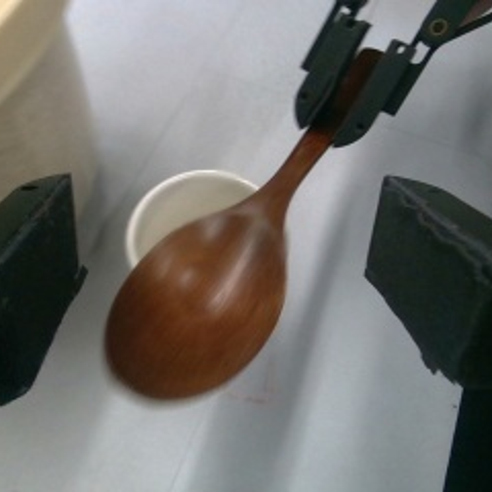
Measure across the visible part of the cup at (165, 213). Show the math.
True size ≈ 5.2 cm
Edges: (124, 239), (230, 173)
Apparent size = √((230 − 124)² + (239 − 173)²) = 125 px
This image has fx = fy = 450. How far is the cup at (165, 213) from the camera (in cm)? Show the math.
Depth = focal length × true size / apparent size = 450 × 5.2 / 125 = 18.7 cm
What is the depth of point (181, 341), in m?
0.121
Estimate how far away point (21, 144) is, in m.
0.165
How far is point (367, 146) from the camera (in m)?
0.274
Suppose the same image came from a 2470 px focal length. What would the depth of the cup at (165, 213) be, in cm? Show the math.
Depth = focal length × true size / apparent size = 2470 × 5.2 / 125 = 102.8 cm
